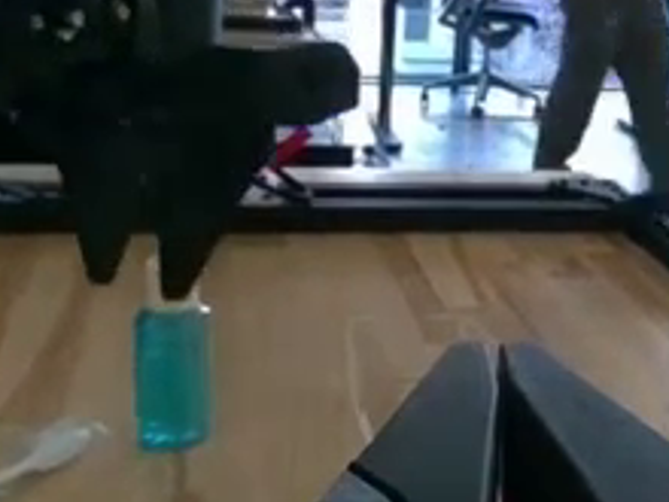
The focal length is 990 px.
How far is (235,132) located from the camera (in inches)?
15.58

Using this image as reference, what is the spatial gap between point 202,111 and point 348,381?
209 millimetres

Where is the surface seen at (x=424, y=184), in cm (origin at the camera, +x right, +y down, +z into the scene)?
(7.8, -5.7, 83.9)

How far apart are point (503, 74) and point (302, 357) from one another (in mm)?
4135

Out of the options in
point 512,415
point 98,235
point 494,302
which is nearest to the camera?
point 512,415

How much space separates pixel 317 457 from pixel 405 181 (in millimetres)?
415

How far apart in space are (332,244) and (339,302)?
0.344ft

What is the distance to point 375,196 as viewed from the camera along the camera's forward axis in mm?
817

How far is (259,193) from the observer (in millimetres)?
789

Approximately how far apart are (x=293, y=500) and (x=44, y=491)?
0.107m

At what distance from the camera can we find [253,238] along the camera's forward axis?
748 millimetres

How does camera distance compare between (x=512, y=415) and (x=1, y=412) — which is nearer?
(x=512, y=415)

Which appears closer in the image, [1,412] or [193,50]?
[193,50]

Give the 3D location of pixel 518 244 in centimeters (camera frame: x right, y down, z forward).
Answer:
(14.3, -0.5, 75.6)

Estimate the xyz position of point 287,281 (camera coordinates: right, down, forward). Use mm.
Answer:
(-30, 20, 673)

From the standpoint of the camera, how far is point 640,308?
2.127 feet

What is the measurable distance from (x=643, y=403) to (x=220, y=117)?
28.8 cm

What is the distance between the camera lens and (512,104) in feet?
15.083

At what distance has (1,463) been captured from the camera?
0.459m

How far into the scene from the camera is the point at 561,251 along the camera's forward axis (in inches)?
29.30

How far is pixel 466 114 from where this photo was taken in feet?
14.664

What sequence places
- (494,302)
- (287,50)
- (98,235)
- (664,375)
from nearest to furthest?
(287,50) < (98,235) < (664,375) < (494,302)
